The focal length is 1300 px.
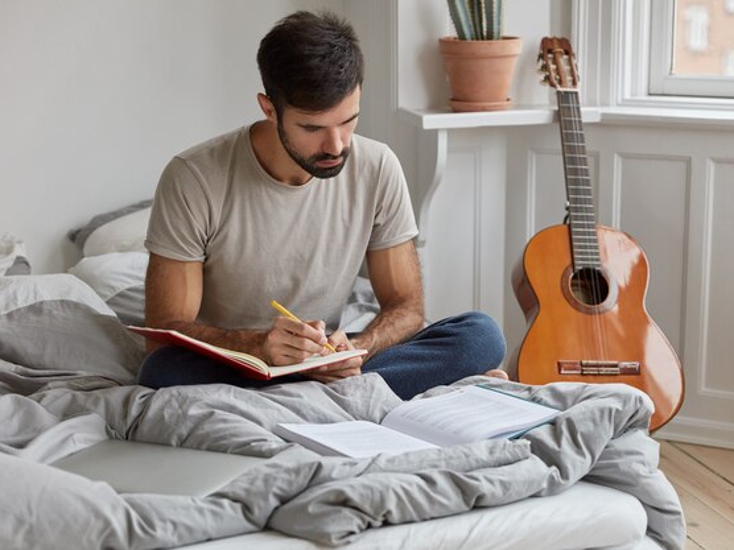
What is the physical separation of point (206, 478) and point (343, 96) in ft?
2.67

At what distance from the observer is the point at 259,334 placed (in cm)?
235

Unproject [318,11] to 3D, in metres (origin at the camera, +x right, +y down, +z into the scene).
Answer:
(-0.13, -0.72, 3.54)

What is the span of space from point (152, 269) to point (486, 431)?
0.81 metres

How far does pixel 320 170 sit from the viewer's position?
247 centimetres

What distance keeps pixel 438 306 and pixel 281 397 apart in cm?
126

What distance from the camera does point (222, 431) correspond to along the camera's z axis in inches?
82.1

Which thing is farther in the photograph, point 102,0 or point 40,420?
point 102,0

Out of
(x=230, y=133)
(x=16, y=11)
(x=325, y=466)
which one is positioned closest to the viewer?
(x=325, y=466)

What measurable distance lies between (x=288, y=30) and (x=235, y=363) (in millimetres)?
659

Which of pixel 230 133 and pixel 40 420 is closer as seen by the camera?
pixel 40 420

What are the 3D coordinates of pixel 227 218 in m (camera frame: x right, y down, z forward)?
(-0.27, -0.11, 2.55)

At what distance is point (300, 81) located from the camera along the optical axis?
94.4 inches

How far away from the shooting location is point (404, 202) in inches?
107

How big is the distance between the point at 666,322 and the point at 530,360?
0.62 meters

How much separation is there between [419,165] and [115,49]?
2.73 ft

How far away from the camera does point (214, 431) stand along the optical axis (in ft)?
6.85

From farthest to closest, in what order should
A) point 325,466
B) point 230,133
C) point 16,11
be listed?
point 16,11 → point 230,133 → point 325,466

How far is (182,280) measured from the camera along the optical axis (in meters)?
2.52

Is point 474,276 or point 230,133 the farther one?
point 474,276

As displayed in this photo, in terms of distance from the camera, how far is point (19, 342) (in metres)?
2.61

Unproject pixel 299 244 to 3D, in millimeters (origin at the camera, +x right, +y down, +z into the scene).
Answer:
(-137, -61, 2611)

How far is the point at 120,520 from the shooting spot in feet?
5.76
